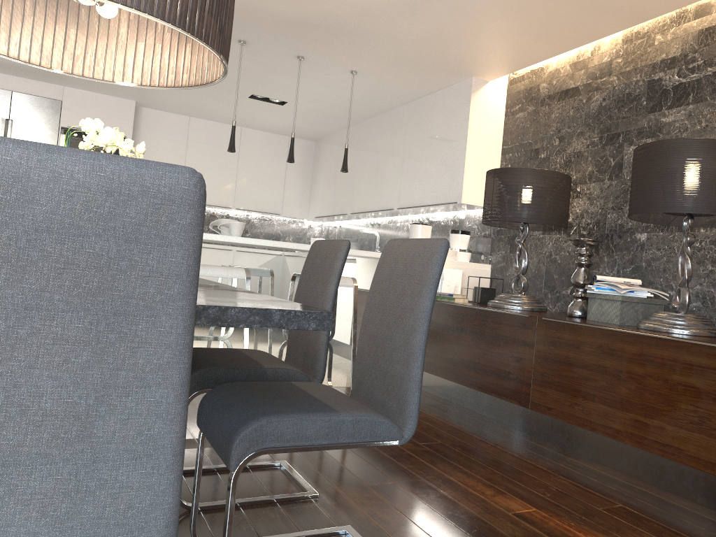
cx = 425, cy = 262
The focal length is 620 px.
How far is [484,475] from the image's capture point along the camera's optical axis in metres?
2.72

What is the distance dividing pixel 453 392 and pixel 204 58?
9.87ft

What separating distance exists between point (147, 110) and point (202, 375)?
19.8 feet

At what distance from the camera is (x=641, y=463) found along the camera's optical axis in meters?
2.86

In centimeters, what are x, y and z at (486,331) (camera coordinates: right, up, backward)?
(39, -44, -393)

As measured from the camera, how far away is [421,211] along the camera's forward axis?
5.87 metres

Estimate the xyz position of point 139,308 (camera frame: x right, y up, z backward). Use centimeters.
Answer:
(-37, -6, -80)

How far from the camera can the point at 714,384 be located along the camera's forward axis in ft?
8.34

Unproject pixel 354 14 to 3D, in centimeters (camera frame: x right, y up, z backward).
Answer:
(-46, 161, -398)

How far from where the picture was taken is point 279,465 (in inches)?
102

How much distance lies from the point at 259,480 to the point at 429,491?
669mm

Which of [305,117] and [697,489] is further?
[305,117]

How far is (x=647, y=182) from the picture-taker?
304 cm

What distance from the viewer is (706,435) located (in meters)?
2.55

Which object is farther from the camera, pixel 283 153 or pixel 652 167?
pixel 283 153

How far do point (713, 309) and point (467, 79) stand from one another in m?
2.74

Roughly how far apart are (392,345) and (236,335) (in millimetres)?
5546

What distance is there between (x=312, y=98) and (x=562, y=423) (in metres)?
4.13

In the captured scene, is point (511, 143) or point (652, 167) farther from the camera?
point (511, 143)

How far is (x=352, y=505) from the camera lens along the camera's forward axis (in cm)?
223

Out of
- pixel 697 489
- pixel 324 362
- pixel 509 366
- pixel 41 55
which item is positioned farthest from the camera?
pixel 509 366

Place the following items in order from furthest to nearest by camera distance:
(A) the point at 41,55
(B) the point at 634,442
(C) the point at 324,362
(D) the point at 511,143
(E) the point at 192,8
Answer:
1. (D) the point at 511,143
2. (B) the point at 634,442
3. (C) the point at 324,362
4. (A) the point at 41,55
5. (E) the point at 192,8

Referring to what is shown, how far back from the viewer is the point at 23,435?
0.75 meters
